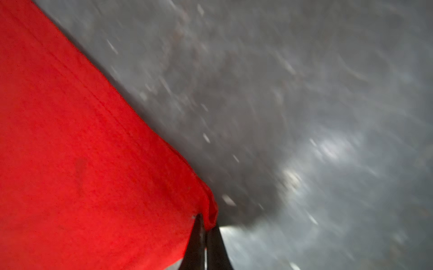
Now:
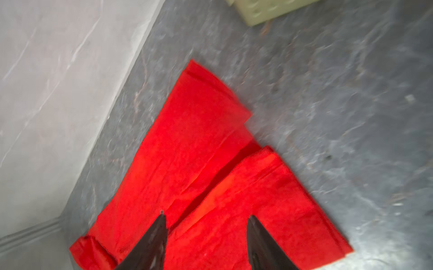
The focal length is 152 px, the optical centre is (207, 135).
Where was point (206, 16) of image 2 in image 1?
out of view
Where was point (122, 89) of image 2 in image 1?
out of view
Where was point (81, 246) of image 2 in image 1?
out of view
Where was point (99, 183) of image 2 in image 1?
out of view
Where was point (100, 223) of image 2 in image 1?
out of view
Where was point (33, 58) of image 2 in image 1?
out of view
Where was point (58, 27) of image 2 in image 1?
out of view
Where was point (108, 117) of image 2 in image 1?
out of view
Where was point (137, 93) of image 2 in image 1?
out of view
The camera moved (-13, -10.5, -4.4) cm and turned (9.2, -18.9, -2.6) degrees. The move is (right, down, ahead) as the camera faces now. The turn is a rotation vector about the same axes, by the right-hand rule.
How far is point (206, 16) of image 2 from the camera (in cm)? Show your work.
Same point in image 1: out of view, so can't triangulate
Depth ≈ 20.2 cm
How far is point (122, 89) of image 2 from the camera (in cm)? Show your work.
Same point in image 1: out of view, so can't triangulate
Depth ≈ 30.5 cm
